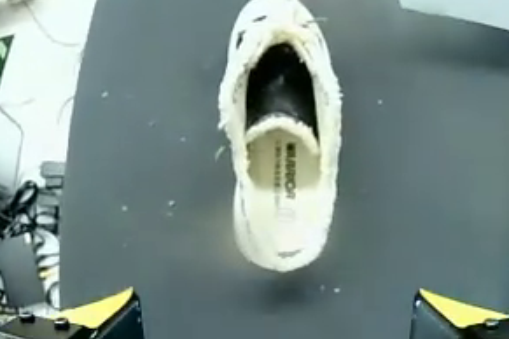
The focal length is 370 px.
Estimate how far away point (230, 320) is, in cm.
28.9
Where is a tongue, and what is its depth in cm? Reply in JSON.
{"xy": [271, 123], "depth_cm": 26.5}
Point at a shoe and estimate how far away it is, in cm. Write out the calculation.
Location: (280, 88)
Opposite edges: (224, 131), (340, 131)
Size in pixels = 340 - 224 = 116 px
Physical size: about 8.3 cm
Distance from the camera = focal length * physical size / size in pixels = 370 * 8.3 / 116 = 26.5 cm
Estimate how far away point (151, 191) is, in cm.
31.7
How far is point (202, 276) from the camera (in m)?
0.30
